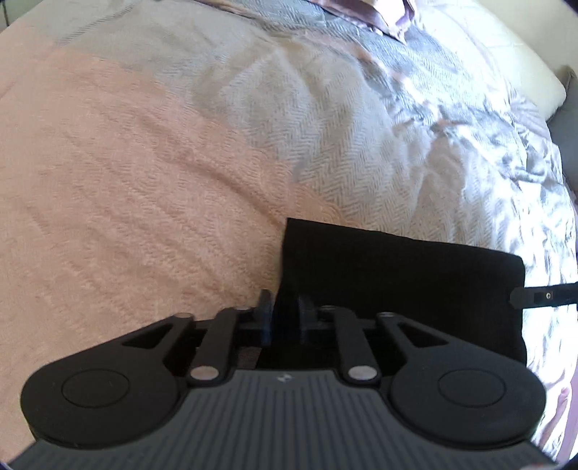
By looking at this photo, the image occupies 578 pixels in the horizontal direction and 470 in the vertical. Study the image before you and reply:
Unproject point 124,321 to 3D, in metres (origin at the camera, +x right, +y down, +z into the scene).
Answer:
(-0.099, 0.051, 0.136)

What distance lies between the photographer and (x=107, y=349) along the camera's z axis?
0.205 feet

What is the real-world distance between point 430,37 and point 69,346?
73.6 centimetres

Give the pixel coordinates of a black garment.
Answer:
[401,285]

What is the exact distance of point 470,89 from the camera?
0.387 metres

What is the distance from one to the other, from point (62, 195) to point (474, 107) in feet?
1.970

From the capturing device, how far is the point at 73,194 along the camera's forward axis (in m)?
0.153

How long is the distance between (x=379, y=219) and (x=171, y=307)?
0.554ft

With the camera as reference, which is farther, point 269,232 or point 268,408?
point 269,232

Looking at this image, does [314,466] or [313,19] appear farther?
[313,19]

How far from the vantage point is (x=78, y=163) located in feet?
0.532

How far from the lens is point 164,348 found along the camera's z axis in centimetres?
7.0

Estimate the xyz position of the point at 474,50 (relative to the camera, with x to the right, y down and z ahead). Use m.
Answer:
(0.490, -0.490, 0.439)

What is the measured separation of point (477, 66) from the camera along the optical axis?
16.84 inches

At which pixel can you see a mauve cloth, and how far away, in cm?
(365,14), 36.5 cm

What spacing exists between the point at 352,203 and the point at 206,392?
18.5cm

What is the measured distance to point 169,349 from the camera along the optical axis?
7.0 cm

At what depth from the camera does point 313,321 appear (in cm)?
9.9

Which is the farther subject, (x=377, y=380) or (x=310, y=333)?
(x=310, y=333)
